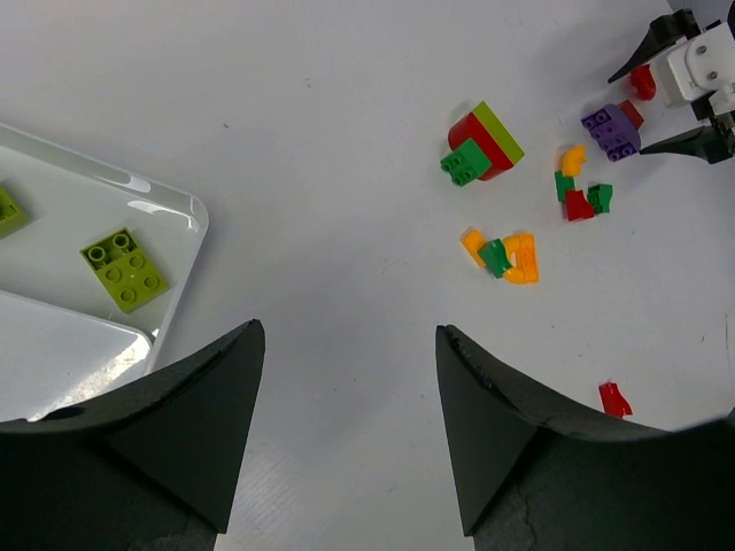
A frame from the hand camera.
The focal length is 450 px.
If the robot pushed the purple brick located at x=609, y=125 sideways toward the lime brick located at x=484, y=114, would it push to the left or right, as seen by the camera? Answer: left
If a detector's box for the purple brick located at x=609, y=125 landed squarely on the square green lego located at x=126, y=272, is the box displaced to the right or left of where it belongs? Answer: left
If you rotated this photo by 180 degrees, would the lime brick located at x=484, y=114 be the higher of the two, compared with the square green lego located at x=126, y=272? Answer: no
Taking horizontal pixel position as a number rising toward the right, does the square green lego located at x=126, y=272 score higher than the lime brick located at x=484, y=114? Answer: no
